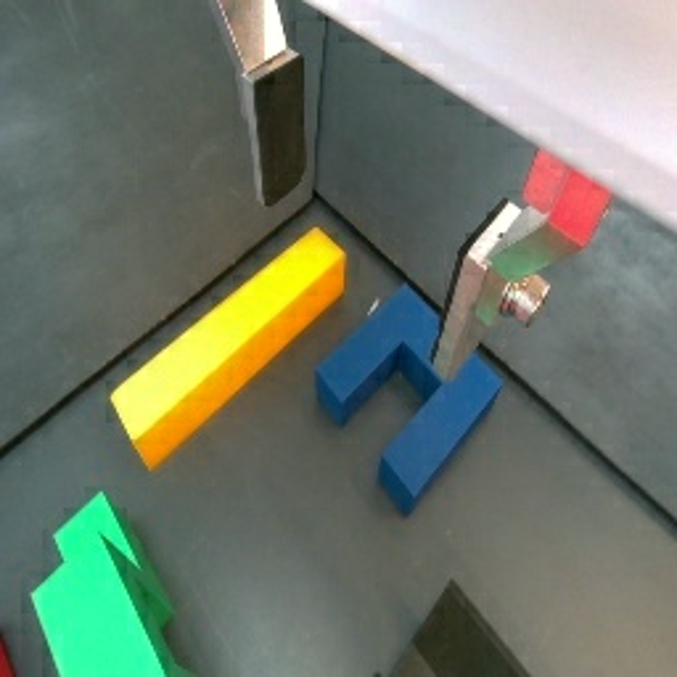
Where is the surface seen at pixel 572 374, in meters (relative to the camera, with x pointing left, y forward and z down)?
(-0.186, 0.315, 0.019)

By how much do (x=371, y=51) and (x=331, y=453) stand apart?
11.55 inches

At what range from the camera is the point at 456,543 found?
0.281 m

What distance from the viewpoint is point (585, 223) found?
87mm

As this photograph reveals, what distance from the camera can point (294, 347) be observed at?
35.5cm

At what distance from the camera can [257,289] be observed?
1.099 feet

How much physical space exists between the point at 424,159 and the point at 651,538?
0.919ft

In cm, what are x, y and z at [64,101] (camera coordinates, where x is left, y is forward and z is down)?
(20.1, 31.0, -13.6)

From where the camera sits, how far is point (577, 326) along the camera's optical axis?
1.029 ft

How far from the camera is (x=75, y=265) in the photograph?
321mm

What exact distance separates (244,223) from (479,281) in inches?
12.65

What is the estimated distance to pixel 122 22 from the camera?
1.076 feet

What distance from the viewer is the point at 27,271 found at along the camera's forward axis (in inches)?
12.00

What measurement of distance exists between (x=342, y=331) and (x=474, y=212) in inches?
5.38

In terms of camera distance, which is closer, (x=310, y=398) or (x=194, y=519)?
(x=194, y=519)

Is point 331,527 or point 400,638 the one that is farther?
point 331,527

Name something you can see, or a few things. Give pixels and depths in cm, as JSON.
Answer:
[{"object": "yellow bar", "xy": [234, 339], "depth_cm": 31.2}]

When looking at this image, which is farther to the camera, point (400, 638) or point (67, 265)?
point (67, 265)
